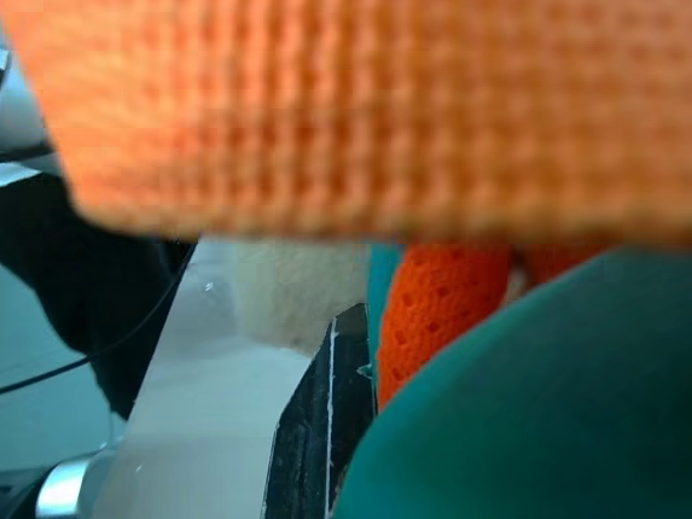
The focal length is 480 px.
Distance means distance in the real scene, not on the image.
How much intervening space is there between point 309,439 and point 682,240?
0.179ft

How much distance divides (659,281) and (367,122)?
4.4 cm

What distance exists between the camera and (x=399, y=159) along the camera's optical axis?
0.190 feet

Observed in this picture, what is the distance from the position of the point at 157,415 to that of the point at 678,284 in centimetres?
33.0

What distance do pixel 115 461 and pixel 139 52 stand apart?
0.32 m

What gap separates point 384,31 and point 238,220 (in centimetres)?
2.9

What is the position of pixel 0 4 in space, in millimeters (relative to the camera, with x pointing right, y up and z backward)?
(-51, 38, -70)

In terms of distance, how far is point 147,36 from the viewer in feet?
0.19

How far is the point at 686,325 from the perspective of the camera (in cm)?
6.1

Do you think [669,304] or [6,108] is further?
[6,108]

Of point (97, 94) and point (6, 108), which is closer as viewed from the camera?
point (97, 94)

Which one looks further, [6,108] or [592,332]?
[6,108]

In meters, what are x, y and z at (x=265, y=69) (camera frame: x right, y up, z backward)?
(-0.010, 0.023, -0.057)

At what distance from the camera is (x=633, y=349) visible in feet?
0.21

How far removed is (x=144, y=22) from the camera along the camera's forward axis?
0.189ft

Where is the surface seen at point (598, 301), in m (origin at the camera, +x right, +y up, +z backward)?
(0.036, -0.006, -0.068)

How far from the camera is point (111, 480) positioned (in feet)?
0.99

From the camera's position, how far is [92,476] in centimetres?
30.9

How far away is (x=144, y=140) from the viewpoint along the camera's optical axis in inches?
2.43

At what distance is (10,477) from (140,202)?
1.213 ft

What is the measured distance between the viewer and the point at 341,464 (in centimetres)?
6.5
